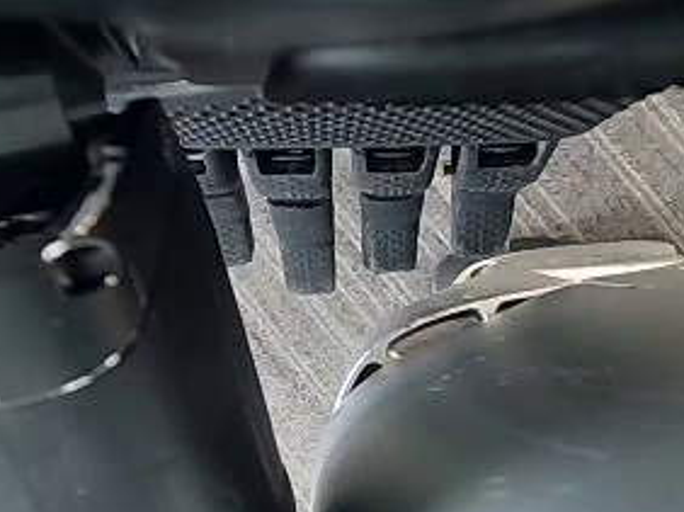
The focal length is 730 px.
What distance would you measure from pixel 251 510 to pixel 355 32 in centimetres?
5.5

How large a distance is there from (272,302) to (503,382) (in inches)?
19.38

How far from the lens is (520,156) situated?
0.402ft

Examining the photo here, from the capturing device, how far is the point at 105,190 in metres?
0.07

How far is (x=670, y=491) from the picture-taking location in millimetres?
75

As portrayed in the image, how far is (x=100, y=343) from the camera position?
0.07 meters

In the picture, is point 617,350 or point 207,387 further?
point 617,350

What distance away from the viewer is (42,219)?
72 millimetres

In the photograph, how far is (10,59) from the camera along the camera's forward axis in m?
0.07

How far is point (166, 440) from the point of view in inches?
3.04

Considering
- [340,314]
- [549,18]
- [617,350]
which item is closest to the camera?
[549,18]

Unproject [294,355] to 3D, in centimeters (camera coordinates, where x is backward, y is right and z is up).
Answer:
(-59.9, -4.1, -8.3)

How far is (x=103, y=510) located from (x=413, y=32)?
5.8 centimetres

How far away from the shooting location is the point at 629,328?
4.48 inches

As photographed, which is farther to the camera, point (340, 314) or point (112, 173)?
point (340, 314)

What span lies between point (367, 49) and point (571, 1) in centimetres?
1.7

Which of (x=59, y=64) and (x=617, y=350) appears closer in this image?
(x=59, y=64)

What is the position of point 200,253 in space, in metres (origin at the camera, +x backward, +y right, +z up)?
(-0.082, -0.016, 0.000)

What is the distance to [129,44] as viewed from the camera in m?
0.07

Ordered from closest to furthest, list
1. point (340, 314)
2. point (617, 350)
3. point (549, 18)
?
point (549, 18)
point (617, 350)
point (340, 314)

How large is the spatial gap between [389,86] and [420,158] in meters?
0.06

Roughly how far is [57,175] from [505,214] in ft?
0.33

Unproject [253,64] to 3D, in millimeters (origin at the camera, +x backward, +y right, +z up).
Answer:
(-68, -8, 17)
